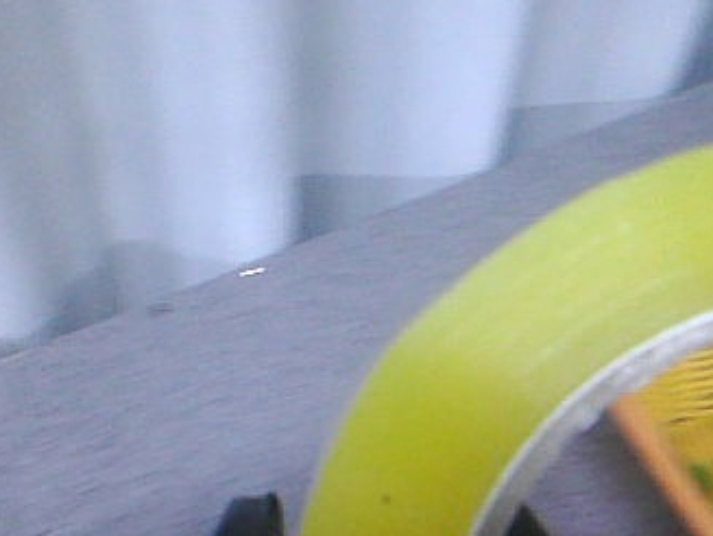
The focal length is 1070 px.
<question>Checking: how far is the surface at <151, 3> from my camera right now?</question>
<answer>44.2 cm</answer>
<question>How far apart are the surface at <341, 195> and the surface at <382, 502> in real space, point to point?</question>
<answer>49.7 cm</answer>
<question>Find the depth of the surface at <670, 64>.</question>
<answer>64.3 cm</answer>
